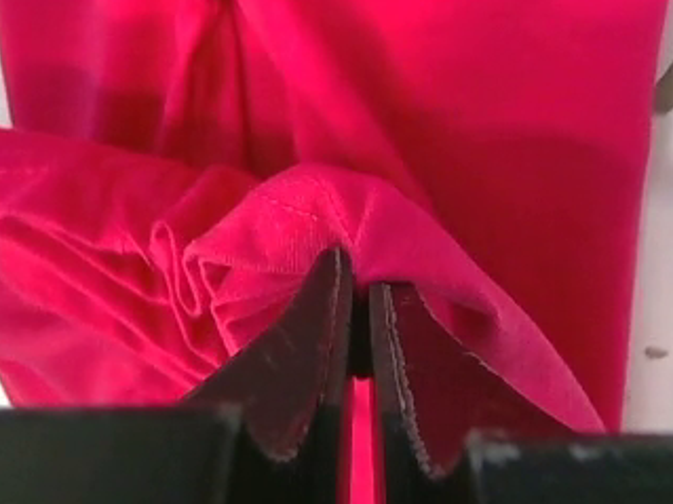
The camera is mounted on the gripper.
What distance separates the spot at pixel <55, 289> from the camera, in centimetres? 20.7 cm
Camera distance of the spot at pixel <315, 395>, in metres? 0.084 m
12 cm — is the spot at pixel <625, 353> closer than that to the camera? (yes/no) no
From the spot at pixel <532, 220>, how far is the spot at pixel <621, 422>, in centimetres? 6.1 cm
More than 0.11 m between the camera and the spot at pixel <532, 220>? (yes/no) yes
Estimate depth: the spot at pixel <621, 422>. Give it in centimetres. 20.6 cm
